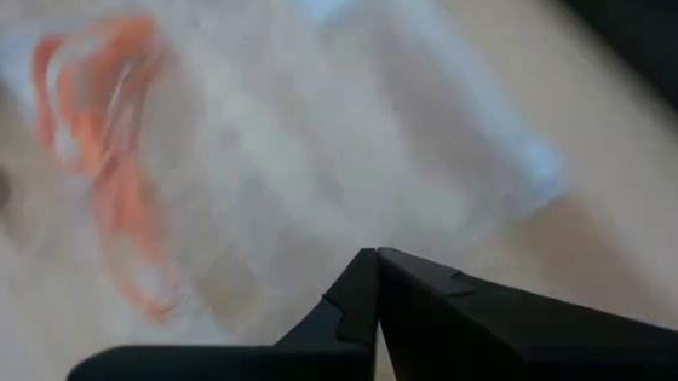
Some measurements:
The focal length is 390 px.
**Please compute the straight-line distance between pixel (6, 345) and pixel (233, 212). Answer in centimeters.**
The distance is about 8.6cm.

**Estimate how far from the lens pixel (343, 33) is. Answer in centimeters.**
It's roughly 16.2cm from the lens.

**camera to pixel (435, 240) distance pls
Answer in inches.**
Looks like 5.5in.

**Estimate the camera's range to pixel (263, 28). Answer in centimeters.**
About 16.2cm.

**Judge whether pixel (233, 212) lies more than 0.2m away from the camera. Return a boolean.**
false

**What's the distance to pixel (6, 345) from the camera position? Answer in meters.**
Maybe 0.129m.

